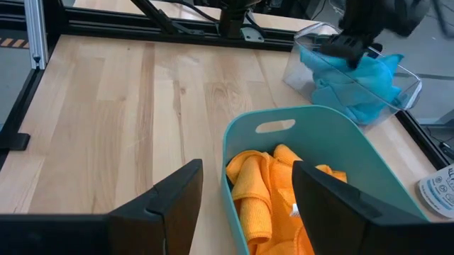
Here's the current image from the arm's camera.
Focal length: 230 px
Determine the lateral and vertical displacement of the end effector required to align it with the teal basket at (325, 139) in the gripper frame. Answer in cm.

Right 12.8 centimeters, then down 7.4 centimeters.

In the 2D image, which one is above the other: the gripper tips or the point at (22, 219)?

The gripper tips.

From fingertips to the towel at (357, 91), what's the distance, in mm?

About 391 millimeters.

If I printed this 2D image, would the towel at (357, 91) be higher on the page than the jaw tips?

Yes.

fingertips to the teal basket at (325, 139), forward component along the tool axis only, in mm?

About 207 millimeters.

